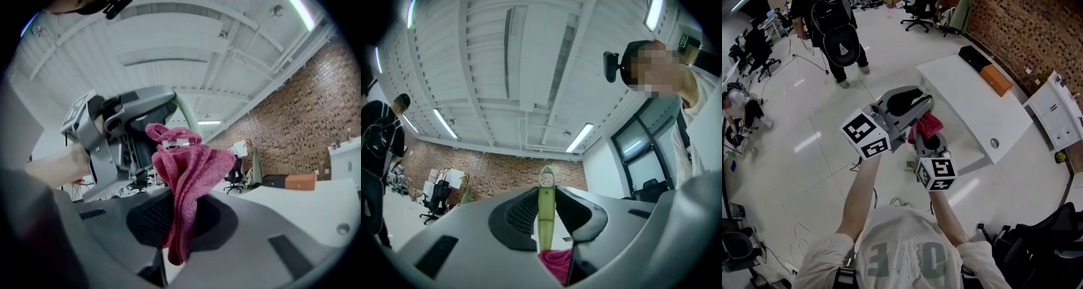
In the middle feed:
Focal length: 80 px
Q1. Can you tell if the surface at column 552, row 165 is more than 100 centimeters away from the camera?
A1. Yes

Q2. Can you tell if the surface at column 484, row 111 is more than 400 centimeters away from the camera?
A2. No

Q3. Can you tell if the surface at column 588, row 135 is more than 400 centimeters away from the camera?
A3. No

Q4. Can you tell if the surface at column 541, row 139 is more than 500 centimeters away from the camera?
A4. No

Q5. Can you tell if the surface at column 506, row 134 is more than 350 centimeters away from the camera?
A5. No

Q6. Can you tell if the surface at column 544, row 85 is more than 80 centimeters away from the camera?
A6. Yes

